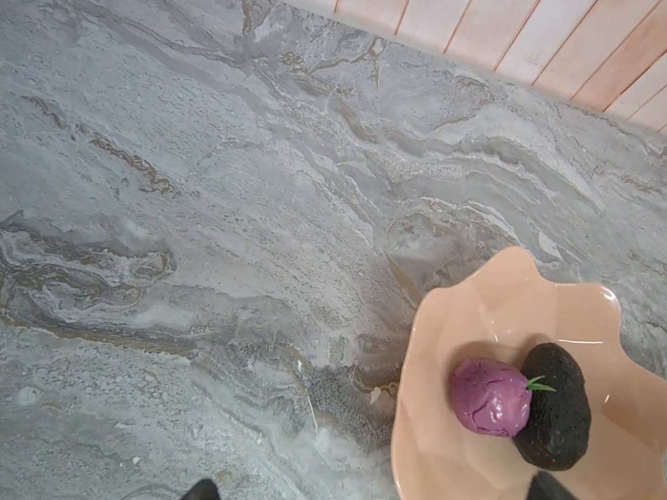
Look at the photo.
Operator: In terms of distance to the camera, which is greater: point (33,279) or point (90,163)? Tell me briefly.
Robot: Point (90,163) is the farther one.
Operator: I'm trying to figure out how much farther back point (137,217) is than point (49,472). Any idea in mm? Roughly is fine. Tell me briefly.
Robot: Just about 72 mm.
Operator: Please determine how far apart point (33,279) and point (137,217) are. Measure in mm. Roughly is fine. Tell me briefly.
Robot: My estimate is 70 mm.
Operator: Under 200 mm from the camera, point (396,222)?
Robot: No.
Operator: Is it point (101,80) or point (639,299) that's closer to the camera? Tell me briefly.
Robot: Point (101,80) is the nearer one.
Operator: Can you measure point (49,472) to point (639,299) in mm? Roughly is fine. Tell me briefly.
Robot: Somewhere around 544 mm.
